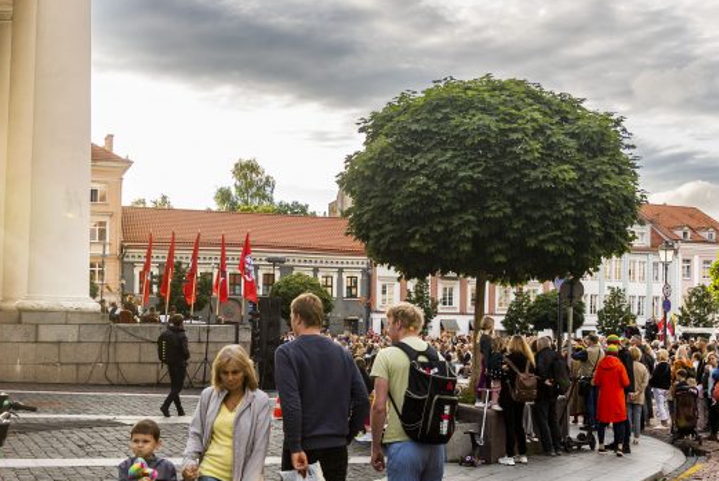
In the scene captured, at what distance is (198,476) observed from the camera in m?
5.42

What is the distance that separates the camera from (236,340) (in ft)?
75.8

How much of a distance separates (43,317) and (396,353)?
51.2 ft

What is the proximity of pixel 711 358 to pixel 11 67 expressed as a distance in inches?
720

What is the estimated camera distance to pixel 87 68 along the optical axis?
66.4 ft

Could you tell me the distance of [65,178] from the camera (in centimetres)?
2005

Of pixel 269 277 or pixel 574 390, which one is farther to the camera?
pixel 269 277

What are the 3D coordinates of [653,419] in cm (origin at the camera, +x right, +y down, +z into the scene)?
(660, 401, 2115)

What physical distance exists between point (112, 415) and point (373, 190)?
5747mm

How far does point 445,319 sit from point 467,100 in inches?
2479

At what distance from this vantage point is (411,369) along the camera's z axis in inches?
235

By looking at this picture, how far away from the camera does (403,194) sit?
1614 cm

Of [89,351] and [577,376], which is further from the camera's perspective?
[89,351]

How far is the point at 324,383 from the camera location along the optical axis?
5742mm

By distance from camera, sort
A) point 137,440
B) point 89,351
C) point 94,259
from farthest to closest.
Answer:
point 94,259, point 89,351, point 137,440

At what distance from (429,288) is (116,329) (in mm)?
57838

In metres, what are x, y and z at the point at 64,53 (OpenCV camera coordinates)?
(-5.89, -3.71, 19.91)

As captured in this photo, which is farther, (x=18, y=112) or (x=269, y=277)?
(x=269, y=277)

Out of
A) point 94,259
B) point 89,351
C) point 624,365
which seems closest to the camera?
point 624,365

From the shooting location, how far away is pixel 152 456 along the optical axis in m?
5.41

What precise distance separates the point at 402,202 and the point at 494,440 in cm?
501

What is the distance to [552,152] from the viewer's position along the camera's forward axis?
16131 mm

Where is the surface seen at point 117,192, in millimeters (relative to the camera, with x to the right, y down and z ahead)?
(-18960, -3660, 77262)
